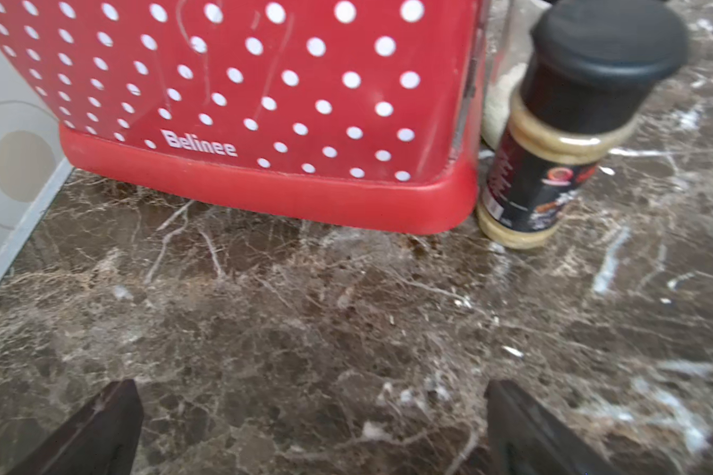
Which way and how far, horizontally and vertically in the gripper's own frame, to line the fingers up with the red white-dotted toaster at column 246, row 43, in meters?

Shift 0.024 m to the left and 0.075 m up.

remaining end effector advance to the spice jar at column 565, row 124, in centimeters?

5.4 cm in the pointing direction.

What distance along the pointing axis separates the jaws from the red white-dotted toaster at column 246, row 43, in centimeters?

8.0 cm in the pointing direction.

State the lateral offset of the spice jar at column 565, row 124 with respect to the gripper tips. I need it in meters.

About 0.085 m to the right.

